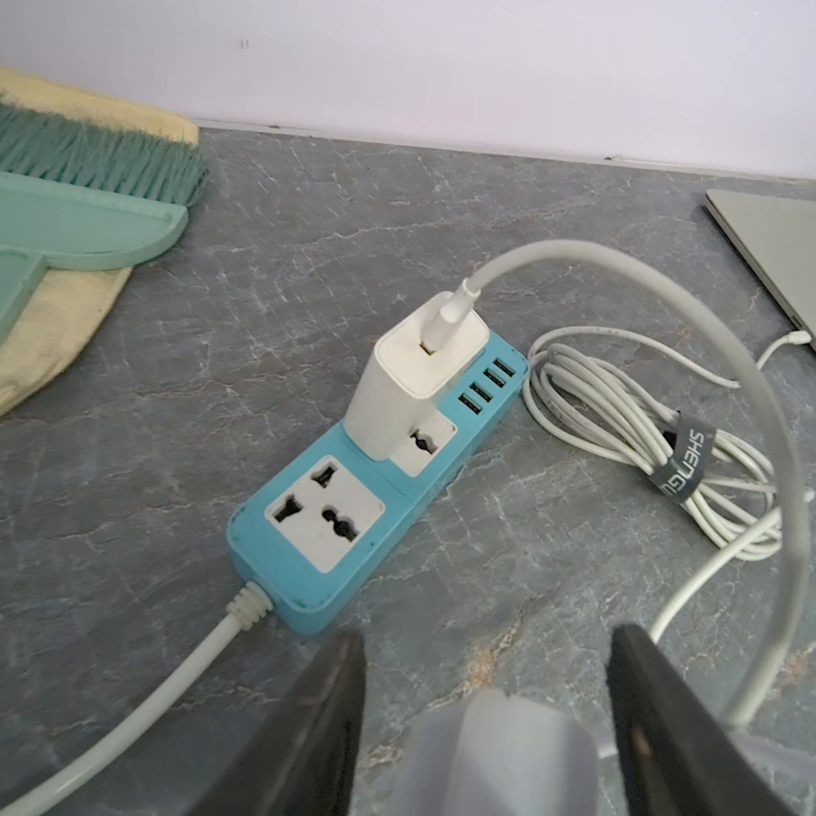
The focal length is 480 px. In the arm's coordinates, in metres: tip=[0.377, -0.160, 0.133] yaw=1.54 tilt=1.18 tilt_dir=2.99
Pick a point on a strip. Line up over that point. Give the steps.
Strip: pixel (300, 596)
Where the gripper would land: (391, 727)
Offset right in the picture: about -0.040 m
Offset up in the picture: about 0.033 m
Picture right, in the arm's axes = (cos(yaw), sin(yaw)) = (cos(1.54), sin(1.54)) = (0.031, 1.000)
Picture up, in the arm's axes = (-sin(yaw), cos(yaw)) = (-1.000, 0.031)
Move = offset right * picture right + offset up * picture up = -0.040 * (0.031, 1.000) + 0.033 * (-1.000, 0.031) = (-0.034, -0.039) m
Target = tip + move = (0.377, -0.160) + (-0.034, -0.039) = (0.343, -0.199) m
Length of the move = sqrt((-0.034)^2 + (-0.039)^2) = 0.052 m
Lined up before moving (within 0.02 m)? 0.052 >= 0.02, so no
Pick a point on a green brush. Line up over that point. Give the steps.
Green brush: pixel (47, 210)
Where the gripper would land: (391, 727)
Offset right in the picture: about -0.203 m
Offset up in the picture: about 0.199 m
Picture right, in the arm's axes = (cos(yaw), sin(yaw)) = (cos(1.54), sin(1.54)) = (0.031, 1.000)
Picture up, in the arm's axes = (-sin(yaw), cos(yaw)) = (-1.000, 0.031)
Move = offset right * picture right + offset up * picture up = -0.203 * (0.031, 1.000) + 0.199 * (-1.000, 0.031) = (-0.205, -0.197) m
Target = tip + move = (0.377, -0.160) + (-0.205, -0.197) = (0.172, -0.357) m
Length of the move = sqrt((-0.205)^2 + (-0.197)^2) = 0.284 m
Lined up before moving (within 0.02 m)? 0.284 >= 0.02, so no
